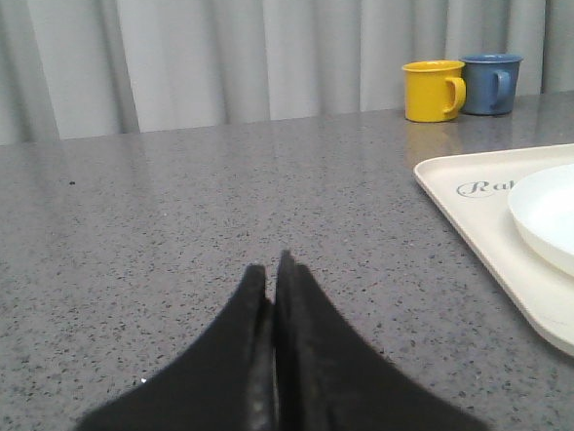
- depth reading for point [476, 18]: 675 mm.
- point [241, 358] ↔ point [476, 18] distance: 726 mm.
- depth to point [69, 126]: 707 mm.
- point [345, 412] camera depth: 62 mm.
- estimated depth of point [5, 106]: 695 mm.
